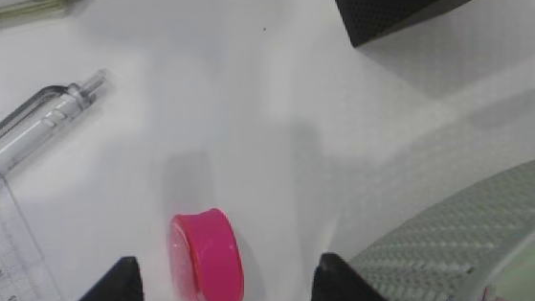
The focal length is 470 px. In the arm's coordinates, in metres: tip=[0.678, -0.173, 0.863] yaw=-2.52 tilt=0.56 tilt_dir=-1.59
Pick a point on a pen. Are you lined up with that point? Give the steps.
Pen: at (47, 113)
Going straight down, the gripper lands at: (166, 238)
Error right in the picture ≈ -0.042 m
Error up in the picture ≈ 0.047 m
Picture right, in the arm's axes = (cos(yaw), sin(yaw)) = (cos(-2.52), sin(-2.52)) = (-0.813, -0.582)
Picture up, in the arm's axes = (-sin(yaw), cos(yaw)) = (0.582, -0.813)
Move = error right · picture right + error up · picture up = -0.042 · (-0.813, -0.582) + 0.047 · (0.582, -0.813) = (0.061, -0.014) m
Target = tip + move = (0.678, -0.173) + (0.061, -0.014) = (0.739, -0.187) m
Length of the move = √(0.061² + (-0.014)²) = 0.063 m
Lined up (within 0.02 m)? 0.063 ≥ 0.02, so no
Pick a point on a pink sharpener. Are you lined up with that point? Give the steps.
Pink sharpener: at (204, 252)
Going straight down, the gripper lands at: (166, 238)
Error right in the picture ≈ 0.009 m
Error up in the picture ≈ -0.003 m
Picture right, in the arm's axes = (cos(yaw), sin(yaw)) = (cos(-2.52), sin(-2.52)) = (-0.813, -0.582)
Picture up, in the arm's axes = (-sin(yaw), cos(yaw)) = (0.582, -0.813)
Move = error right · picture right + error up · picture up = 0.009 · (-0.813, -0.582) + (-0.003) · (0.582, -0.813) = (-0.009, -0.003) m
Target = tip + move = (0.678, -0.173) + (-0.009, -0.003) = (0.669, -0.176) m
Length of the move = √((-0.009)² + (-0.003)²) = 0.009 m
Lined up (within 0.02 m)? 0.009 < 0.02, so yes
